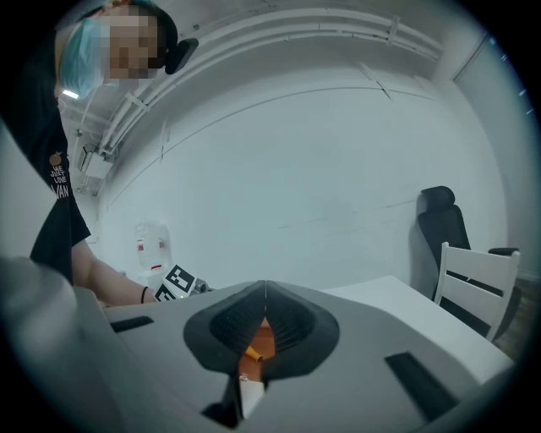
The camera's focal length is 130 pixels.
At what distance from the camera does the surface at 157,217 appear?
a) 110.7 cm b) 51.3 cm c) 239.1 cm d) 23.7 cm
a) 110.7 cm
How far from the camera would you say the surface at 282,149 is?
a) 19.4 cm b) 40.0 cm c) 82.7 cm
c) 82.7 cm
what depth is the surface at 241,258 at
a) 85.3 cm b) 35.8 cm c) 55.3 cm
a) 85.3 cm
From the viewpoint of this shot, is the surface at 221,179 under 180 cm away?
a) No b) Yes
b) Yes
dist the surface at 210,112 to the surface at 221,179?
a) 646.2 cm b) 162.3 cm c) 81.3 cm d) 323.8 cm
c) 81.3 cm
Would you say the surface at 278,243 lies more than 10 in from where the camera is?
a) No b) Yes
b) Yes
